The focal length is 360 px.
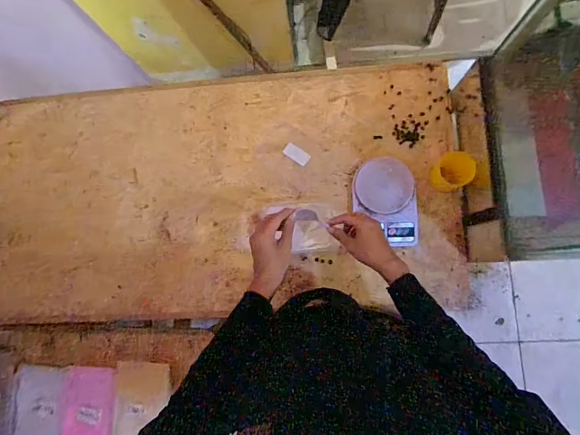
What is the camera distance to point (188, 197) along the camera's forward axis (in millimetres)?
861

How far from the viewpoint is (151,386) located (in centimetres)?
80.7

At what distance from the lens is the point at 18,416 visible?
794mm

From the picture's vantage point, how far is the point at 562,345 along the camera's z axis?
1.480 meters

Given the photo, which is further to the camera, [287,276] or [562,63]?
[287,276]

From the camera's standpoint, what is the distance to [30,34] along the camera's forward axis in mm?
1070

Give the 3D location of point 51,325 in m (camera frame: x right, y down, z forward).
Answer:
(-0.565, 0.257, 0.845)

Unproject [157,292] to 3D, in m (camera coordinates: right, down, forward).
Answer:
(-0.319, 0.181, 0.859)

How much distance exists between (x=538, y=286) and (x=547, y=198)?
984 millimetres

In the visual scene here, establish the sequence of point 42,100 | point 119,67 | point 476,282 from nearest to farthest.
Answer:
point 42,100 < point 119,67 < point 476,282

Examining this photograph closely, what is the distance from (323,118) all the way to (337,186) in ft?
0.551

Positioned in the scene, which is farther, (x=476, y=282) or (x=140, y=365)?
(x=476, y=282)

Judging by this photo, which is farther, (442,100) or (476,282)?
(476,282)

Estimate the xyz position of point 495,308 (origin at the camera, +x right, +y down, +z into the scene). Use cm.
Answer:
(83.3, 36.8, 145.1)

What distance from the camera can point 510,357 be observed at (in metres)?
1.443

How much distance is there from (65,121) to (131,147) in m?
0.198

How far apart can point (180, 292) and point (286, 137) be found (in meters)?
0.448

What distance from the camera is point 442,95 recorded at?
2.740ft

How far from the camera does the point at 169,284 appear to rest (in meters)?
0.857

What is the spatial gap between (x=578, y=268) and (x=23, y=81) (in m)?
2.061

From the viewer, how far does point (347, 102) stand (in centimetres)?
85.6

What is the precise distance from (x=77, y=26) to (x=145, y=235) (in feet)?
2.584

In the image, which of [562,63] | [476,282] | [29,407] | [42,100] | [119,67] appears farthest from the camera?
[476,282]
